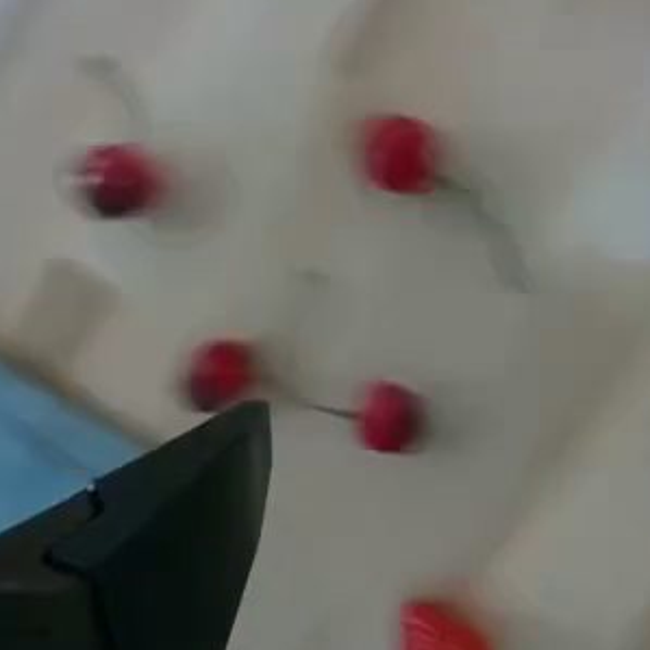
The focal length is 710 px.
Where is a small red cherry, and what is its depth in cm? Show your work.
Location: (396, 135)
Endpoints: (401, 116), (401, 192)
Size in pixels = 192 − 116 = 76 px
Real size ≈ 2.1 cm
Depth = focal length × real size / size in pixels = 710 × 2.1 / 76 = 19.6 cm
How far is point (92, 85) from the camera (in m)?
0.22
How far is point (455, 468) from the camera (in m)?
0.22
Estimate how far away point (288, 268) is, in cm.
21.8
